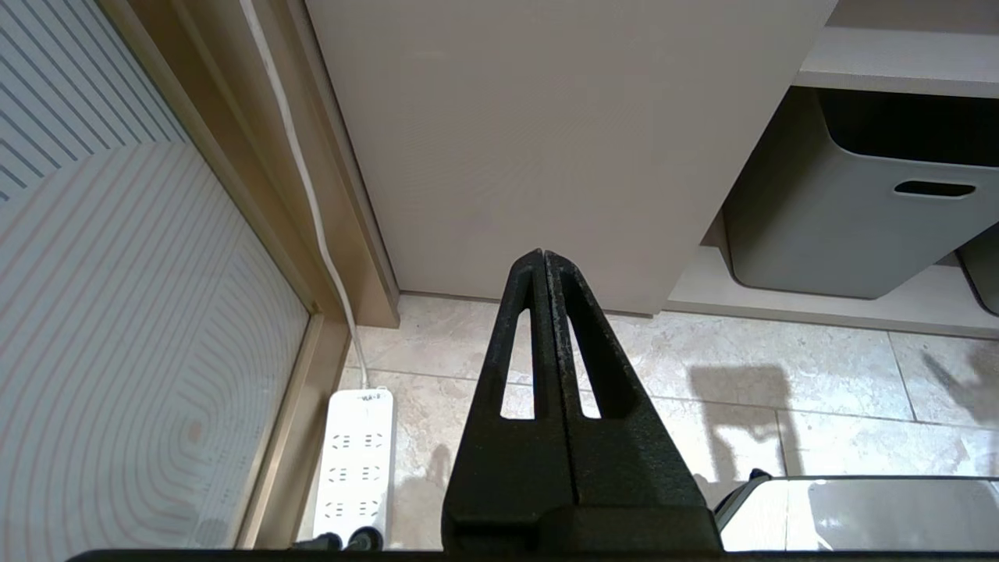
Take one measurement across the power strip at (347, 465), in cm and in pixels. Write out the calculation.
Real size ≈ 9.6 cm
Opposite edges: (320, 464), (392, 469)
Size in the image = sqrt((392 - 320)^2 + (469 - 464)^2) = 72 px
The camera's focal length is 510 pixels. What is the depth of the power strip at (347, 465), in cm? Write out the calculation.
Distance = focal length * real size / size in the image = 510 * 9.6 / 72 = 68.0 cm
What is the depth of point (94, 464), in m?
0.36
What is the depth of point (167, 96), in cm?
38.2
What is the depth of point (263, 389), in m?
0.58
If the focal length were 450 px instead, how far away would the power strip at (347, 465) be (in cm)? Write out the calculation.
Distance = focal length * real size / size in the image = 450 * 9.6 / 72 = 60.0 cm
